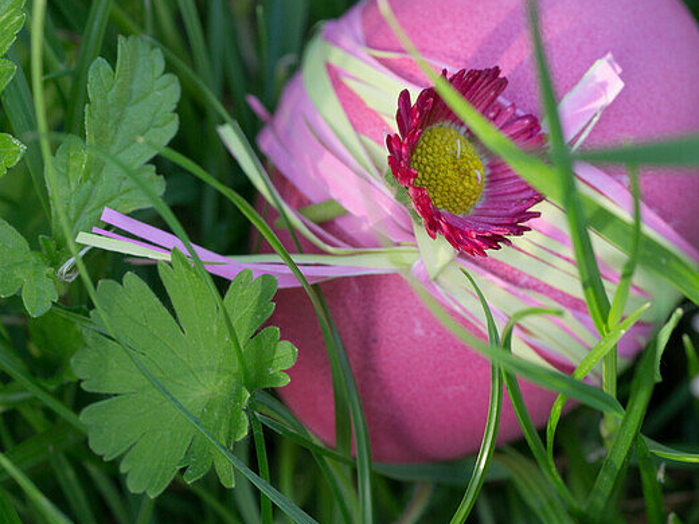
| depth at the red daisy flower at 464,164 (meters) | 0.168 |
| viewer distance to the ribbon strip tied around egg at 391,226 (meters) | 0.174 |
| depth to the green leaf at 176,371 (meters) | 0.163 |
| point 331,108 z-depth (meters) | 0.180 |
